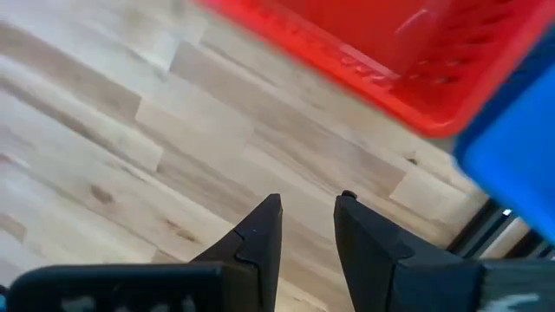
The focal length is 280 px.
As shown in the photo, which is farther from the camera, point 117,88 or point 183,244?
point 183,244

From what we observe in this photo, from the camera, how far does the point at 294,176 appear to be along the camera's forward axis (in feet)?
1.086

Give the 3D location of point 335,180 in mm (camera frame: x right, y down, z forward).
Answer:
(61, 27, 325)

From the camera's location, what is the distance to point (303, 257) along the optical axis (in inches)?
14.03

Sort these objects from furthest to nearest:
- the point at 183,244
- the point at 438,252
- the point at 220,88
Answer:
the point at 183,244, the point at 220,88, the point at 438,252

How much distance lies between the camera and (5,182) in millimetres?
400

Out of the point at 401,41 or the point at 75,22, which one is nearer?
the point at 401,41

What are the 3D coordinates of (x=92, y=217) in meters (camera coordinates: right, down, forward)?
(-0.267, 0.085, 0.391)

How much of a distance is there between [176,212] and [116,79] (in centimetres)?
18.0

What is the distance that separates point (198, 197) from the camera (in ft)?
1.173

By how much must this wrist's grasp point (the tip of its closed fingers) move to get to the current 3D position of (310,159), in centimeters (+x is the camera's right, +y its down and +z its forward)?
(2.2, -1.7, 21.4)

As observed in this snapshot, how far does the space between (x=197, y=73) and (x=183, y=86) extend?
23 mm

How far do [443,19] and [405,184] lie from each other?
169 mm

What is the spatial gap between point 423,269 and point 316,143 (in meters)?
0.267

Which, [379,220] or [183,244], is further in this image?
[183,244]

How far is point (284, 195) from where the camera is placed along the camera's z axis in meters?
0.339

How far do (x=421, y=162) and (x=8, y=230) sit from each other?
0.587 m

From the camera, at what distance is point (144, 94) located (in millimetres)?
334

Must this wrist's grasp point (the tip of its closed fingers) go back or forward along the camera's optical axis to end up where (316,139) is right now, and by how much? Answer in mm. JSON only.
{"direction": "forward", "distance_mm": 208}

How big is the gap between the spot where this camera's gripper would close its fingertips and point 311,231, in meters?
0.249

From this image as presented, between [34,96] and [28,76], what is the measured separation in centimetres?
2.5

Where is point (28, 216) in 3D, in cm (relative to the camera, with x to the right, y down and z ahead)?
(-37.4, 8.6, 40.9)

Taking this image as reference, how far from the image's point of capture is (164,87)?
0.329 meters

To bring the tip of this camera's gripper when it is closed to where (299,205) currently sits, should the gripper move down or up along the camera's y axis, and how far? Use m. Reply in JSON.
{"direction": "down", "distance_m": 0.040}

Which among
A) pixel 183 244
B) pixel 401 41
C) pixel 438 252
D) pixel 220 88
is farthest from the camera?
pixel 183 244

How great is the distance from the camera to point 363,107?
30.1 centimetres

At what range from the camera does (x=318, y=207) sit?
33.6cm
